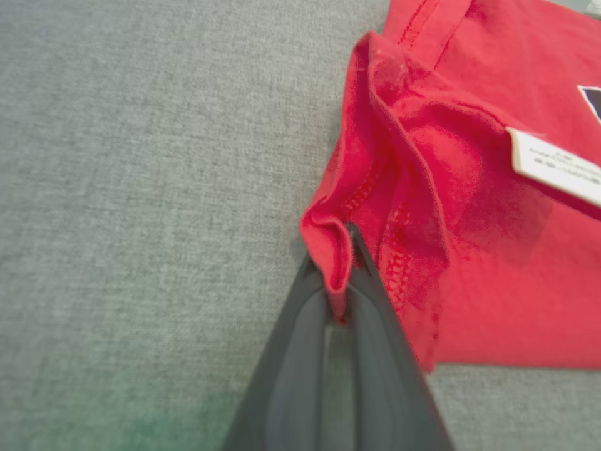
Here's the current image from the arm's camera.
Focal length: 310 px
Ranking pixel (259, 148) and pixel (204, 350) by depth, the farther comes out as pixel (259, 148).
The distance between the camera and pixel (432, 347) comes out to 8.4 cm.
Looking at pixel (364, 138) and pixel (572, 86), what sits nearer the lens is pixel (364, 138).
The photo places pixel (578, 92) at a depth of 13.1 cm.
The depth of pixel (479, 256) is 9.7 cm.
